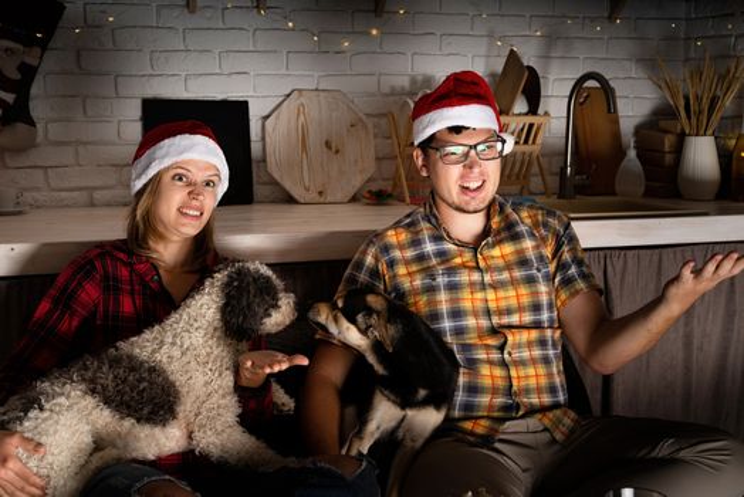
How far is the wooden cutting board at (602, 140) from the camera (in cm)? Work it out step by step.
Endpoints: (599, 86), (599, 195)
Actual size ≈ 37.5 cm
Size in the image = 195 - 86 = 109 px
Focal length ≈ 780 px
Depth = focal length × actual size / size in the image = 780 × 37.5 / 109 = 268.3 cm
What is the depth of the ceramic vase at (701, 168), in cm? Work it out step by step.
Endpoints: (698, 135), (698, 200)
Actual size ≈ 20.5 cm
Size in the image = 200 - 135 = 65 px
Depth = focal length × actual size / size in the image = 780 × 20.5 / 65 = 246.0 cm
